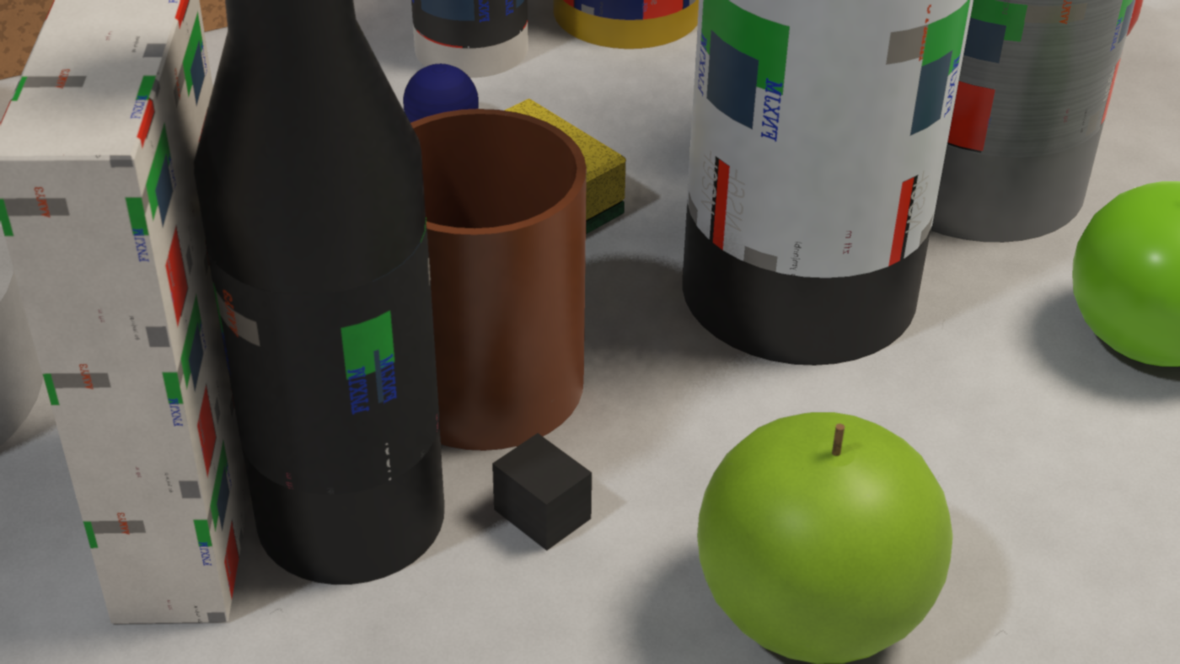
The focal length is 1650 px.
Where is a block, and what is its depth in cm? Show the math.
Pixel: (542, 491)
Opposite edges: (500, 457), (584, 523)
Apparent size = √((584 - 500)² + (523 - 457)²) = 107 px
Physical size ≈ 3.4 cm
Distance = focal length · physical size / apparent size = 1650 · 3.4 / 107 = 52.4 cm
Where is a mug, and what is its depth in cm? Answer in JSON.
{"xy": [504, 274], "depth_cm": 50.3}
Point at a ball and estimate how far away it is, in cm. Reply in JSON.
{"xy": [438, 92], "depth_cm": 66.7}
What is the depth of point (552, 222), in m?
0.501
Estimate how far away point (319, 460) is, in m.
0.470
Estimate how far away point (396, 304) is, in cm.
44.6
